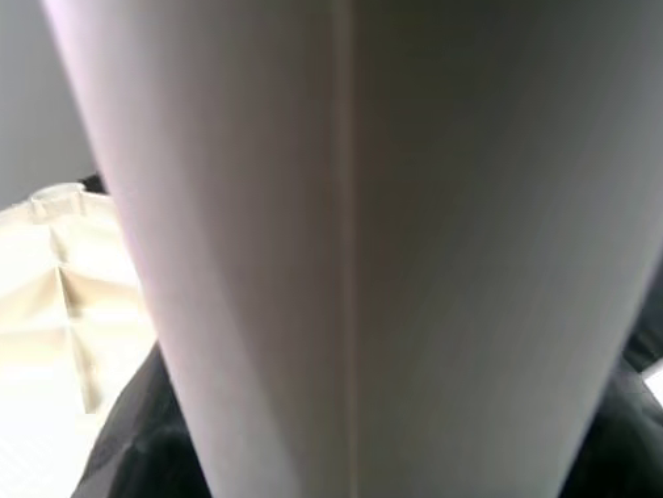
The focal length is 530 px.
Operator: Is it more than 0.13 meters from the camera to the point at (x=125, y=435)? Write 1 for yes and 0 for no.
Robot: 0
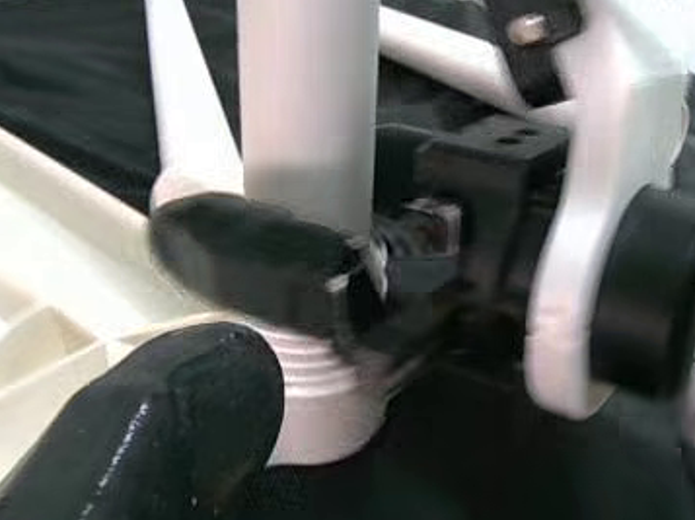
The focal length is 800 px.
Operator: Is it more than 0.089 meters from the camera to the point at (x=296, y=279)? Write 1 for yes and 0 for no.
Robot: 1
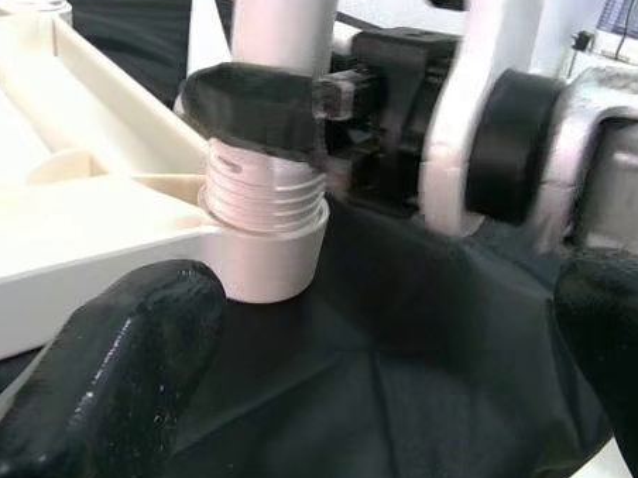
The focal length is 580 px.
Operator: Is it more than 0.1 meters from the camera to the point at (x=31, y=377)? Write 1 for yes and 0 for no.
Robot: 0
